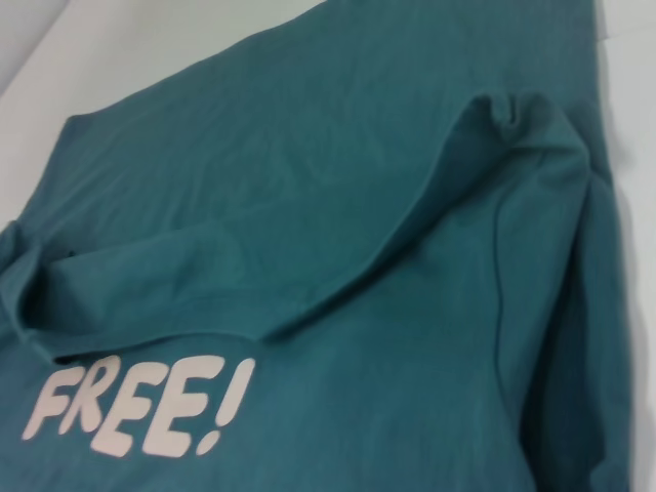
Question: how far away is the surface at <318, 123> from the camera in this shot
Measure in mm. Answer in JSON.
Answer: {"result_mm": 422}

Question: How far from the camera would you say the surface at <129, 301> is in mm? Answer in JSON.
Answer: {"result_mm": 414}

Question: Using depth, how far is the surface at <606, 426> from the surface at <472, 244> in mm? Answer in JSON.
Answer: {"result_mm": 98}

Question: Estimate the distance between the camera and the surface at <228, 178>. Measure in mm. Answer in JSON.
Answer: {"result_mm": 442}

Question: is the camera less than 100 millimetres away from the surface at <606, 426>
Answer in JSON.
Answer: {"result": false}

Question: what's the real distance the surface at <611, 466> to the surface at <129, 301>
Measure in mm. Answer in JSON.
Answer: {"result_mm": 311}

